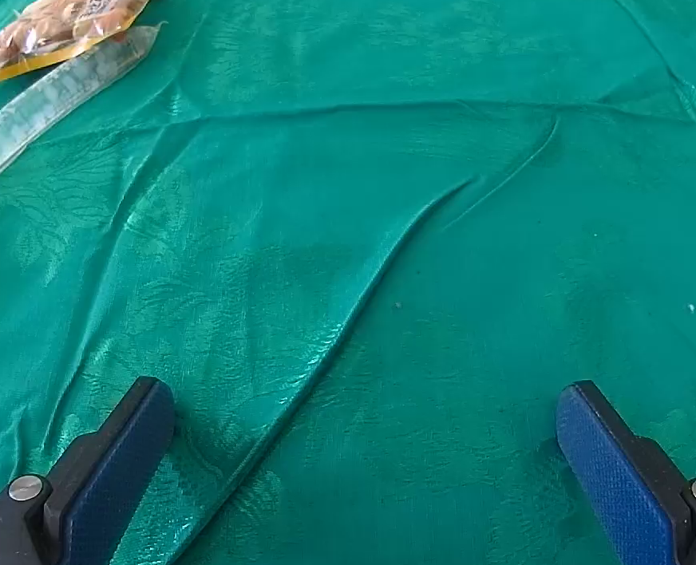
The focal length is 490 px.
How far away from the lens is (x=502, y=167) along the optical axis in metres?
0.155

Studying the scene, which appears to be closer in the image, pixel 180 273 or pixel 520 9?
pixel 180 273

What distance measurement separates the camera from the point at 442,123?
16.7cm

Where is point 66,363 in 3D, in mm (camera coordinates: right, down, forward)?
(-79, 24, 121)

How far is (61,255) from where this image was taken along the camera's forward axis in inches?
5.57

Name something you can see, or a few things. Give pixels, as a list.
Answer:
- long clear narrow packet (37, 120)

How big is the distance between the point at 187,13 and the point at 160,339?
0.193m

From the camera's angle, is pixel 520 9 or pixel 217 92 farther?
pixel 520 9

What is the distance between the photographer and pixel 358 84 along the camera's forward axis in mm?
181

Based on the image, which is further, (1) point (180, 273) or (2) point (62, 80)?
(2) point (62, 80)

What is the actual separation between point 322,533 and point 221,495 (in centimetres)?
2.5

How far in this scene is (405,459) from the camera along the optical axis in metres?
0.107

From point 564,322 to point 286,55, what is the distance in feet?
0.513

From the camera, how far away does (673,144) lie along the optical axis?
162mm

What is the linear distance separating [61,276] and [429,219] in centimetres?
11.7

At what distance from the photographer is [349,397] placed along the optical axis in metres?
0.116

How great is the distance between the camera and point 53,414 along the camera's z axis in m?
0.113

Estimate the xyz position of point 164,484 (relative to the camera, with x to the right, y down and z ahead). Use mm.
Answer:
(-43, 48, 105)
